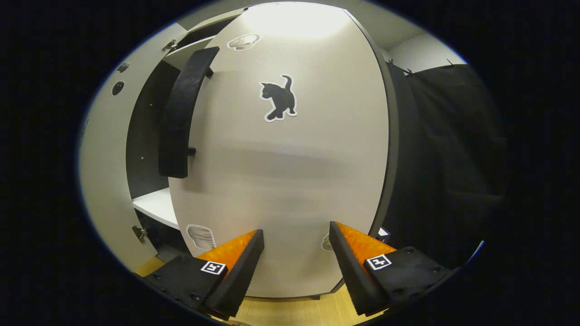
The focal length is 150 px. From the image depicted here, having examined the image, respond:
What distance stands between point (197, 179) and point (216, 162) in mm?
33

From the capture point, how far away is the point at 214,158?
12.7 centimetres

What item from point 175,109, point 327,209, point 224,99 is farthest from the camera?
point 327,209

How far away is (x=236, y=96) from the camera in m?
0.119

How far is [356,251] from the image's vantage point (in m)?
0.082

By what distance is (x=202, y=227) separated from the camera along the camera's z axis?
0.454ft

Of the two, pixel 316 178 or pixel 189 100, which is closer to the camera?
pixel 189 100

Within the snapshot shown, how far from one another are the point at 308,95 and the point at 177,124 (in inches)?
4.80

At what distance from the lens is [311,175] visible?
13.7cm

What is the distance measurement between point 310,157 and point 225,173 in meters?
0.083

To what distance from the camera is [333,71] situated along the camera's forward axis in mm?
122

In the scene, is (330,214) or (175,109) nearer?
(175,109)

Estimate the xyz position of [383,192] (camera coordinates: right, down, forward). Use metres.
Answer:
(0.112, 0.035, 0.147)

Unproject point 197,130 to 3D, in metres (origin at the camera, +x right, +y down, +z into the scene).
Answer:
(-0.095, -0.042, 0.121)

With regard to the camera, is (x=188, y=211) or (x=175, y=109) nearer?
(x=175, y=109)

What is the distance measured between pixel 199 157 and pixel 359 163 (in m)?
0.164

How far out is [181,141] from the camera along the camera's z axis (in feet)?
0.293

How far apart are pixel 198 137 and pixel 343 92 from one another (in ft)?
0.516

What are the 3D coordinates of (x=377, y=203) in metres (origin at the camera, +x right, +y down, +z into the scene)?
(0.106, 0.051, 0.149)

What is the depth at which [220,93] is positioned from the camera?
117 millimetres

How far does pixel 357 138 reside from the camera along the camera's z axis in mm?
135

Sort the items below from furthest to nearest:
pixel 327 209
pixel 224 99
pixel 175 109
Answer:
pixel 327 209 > pixel 224 99 > pixel 175 109

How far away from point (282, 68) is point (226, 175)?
0.453 ft
